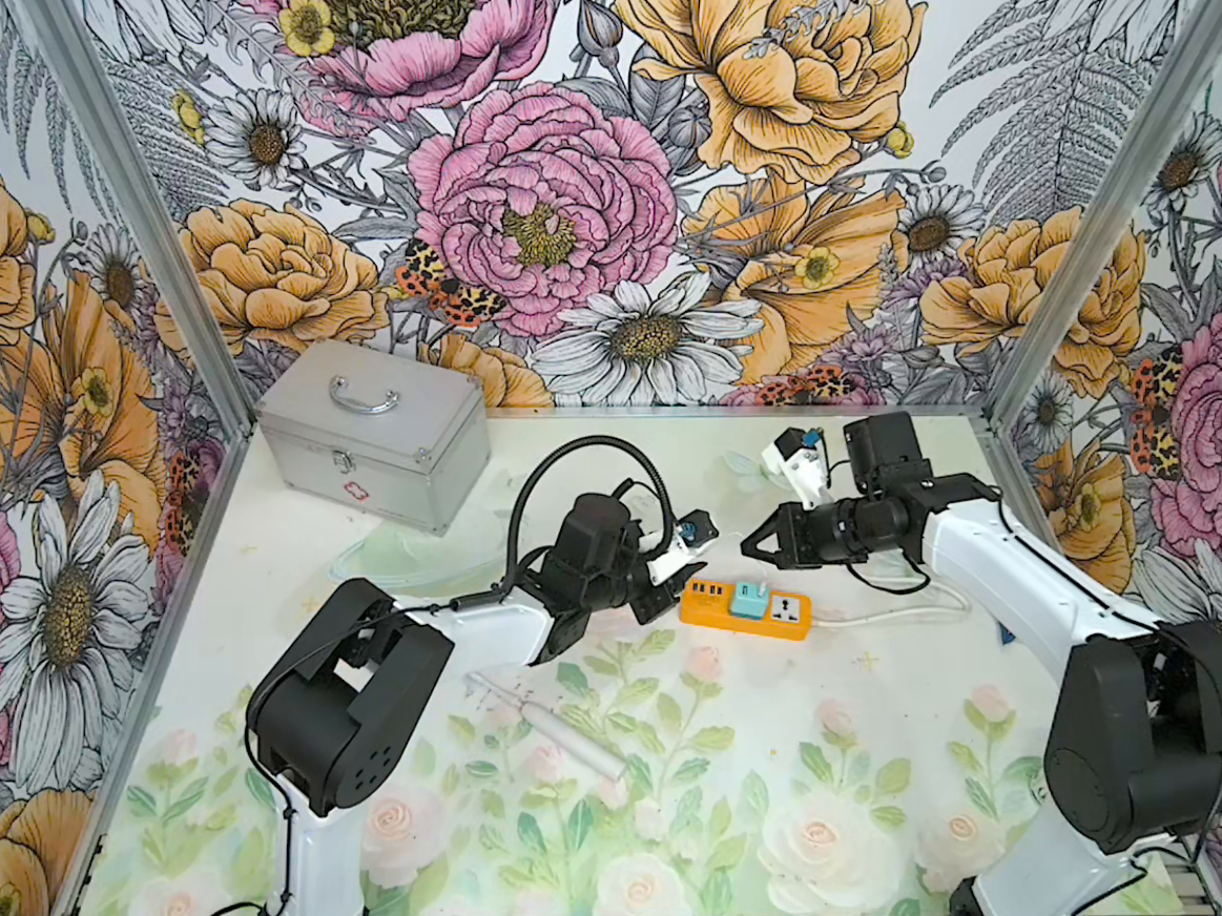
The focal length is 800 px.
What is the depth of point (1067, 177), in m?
0.986
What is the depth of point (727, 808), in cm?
86.2
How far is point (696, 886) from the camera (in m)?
0.811
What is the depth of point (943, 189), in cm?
99.7
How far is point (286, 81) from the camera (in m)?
0.891
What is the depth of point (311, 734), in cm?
51.5
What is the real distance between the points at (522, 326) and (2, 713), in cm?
75.5
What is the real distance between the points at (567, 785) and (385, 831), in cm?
19.9
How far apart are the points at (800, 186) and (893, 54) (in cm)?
17.1
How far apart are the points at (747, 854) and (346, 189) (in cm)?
89.6
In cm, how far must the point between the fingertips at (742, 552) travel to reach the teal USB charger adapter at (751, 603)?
8.6
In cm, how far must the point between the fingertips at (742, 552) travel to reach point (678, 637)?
16.2
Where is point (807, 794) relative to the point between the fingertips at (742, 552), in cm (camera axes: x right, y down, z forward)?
6.6, 26.3, -2.4
